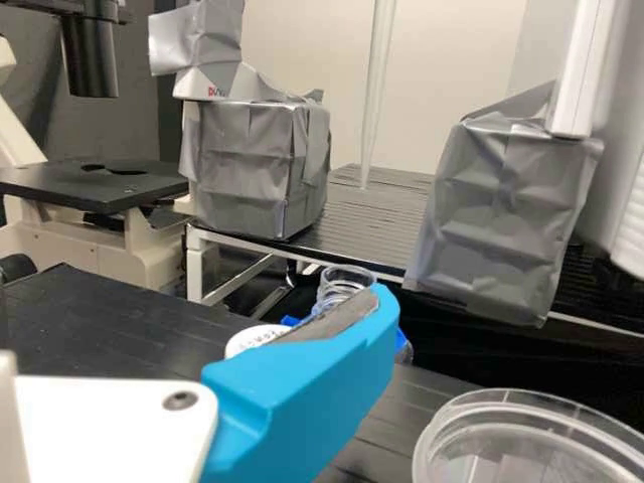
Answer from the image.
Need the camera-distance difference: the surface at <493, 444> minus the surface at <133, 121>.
-120.7 cm
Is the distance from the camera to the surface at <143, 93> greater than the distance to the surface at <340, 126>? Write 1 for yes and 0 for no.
1
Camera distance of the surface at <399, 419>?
19.0 cm
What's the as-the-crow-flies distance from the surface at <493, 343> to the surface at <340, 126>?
55.1 cm
